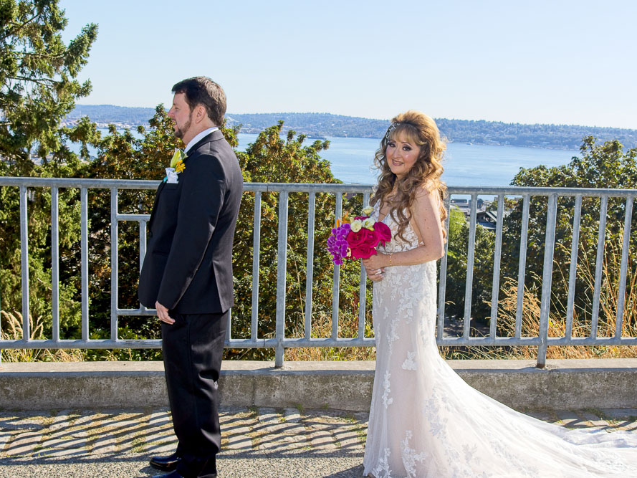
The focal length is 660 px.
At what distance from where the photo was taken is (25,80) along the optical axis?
23816 mm

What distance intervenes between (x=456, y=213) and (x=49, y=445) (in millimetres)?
18652

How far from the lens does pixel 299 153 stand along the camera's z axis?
2329 centimetres

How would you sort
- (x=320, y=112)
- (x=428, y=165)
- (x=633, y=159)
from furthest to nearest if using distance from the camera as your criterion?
(x=320, y=112) → (x=633, y=159) → (x=428, y=165)

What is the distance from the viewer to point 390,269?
3.46 metres

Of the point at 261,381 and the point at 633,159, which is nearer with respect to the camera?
the point at 261,381

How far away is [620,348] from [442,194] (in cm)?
297

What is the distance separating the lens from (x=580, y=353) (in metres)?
5.43

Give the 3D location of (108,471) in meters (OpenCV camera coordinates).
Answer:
(-1.08, 1.19, 3.39)

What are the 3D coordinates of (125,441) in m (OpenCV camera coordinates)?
(-1.10, 1.15, 3.75)

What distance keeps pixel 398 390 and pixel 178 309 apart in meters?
1.24

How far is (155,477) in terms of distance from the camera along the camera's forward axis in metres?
3.30

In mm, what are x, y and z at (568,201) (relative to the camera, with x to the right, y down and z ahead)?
(11207, -1703, 29737)

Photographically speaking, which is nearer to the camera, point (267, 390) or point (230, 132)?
point (267, 390)

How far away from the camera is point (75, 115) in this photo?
2497cm

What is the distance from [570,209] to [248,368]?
24068mm

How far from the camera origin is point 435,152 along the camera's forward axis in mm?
3313

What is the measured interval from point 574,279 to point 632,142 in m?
38.9

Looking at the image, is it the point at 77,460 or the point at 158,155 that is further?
the point at 158,155

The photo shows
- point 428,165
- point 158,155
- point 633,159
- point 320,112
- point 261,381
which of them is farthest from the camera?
point 320,112

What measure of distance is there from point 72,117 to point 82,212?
22.8 meters

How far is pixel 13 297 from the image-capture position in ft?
66.7

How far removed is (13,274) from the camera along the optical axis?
20.5 metres
